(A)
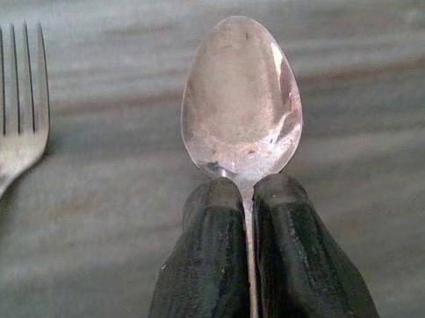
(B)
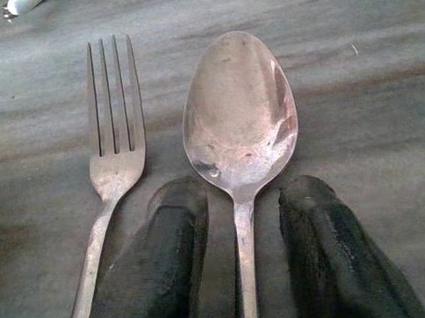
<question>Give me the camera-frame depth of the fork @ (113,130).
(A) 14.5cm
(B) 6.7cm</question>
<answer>(A)</answer>
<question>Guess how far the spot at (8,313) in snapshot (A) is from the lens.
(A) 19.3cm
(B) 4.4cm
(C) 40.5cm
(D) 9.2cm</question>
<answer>(D)</answer>
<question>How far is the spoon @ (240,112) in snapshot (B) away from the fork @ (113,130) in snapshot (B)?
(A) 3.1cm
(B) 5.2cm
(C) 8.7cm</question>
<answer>(B)</answer>
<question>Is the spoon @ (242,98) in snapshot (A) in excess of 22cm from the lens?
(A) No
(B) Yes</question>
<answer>(A)</answer>
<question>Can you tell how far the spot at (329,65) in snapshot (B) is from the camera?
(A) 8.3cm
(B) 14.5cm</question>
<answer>(B)</answer>
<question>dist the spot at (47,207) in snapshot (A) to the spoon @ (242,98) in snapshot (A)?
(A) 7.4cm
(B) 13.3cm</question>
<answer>(A)</answer>
